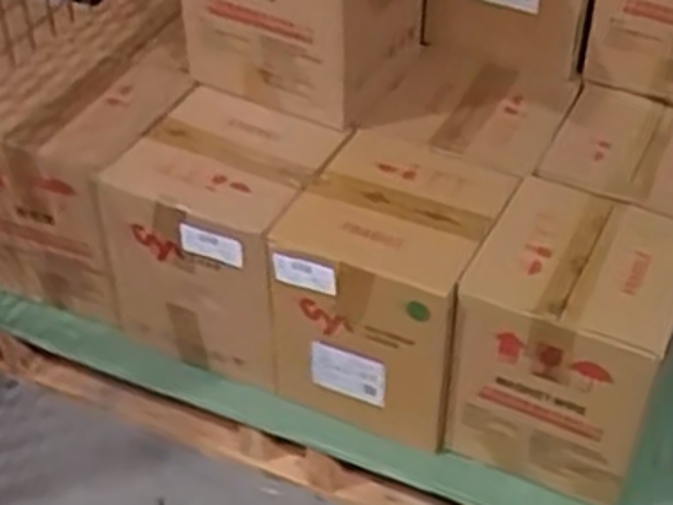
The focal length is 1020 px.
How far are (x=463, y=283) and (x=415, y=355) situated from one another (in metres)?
0.108

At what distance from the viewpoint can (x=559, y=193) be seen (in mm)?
1172

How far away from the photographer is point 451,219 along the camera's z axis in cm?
114.0

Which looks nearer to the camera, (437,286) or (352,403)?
(437,286)

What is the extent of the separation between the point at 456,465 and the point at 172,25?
690 millimetres

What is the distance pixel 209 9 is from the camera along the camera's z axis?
123.8 centimetres

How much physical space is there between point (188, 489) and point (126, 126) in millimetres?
459

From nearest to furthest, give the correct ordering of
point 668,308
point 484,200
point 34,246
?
point 668,308, point 484,200, point 34,246

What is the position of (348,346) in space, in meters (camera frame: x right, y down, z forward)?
(0.017, 0.106, 1.163)

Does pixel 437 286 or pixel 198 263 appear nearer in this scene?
pixel 437 286

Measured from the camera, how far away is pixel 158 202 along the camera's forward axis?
3.822 feet

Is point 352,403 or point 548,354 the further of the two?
point 352,403

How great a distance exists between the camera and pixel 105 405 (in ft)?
4.608

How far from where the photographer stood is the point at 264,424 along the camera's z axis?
4.208 feet

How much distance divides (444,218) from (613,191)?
0.209 m

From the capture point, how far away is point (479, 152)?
47.68 inches

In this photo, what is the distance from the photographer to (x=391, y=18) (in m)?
1.300

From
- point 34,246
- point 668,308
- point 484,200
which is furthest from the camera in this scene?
point 34,246

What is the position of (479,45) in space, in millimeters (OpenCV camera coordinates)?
(192, -278, 1346)

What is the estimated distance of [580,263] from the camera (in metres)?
1.094

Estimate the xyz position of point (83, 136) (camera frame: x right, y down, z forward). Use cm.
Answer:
(-28.9, -13.6, 124.0)

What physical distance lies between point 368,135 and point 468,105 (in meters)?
0.145

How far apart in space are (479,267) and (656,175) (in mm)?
268
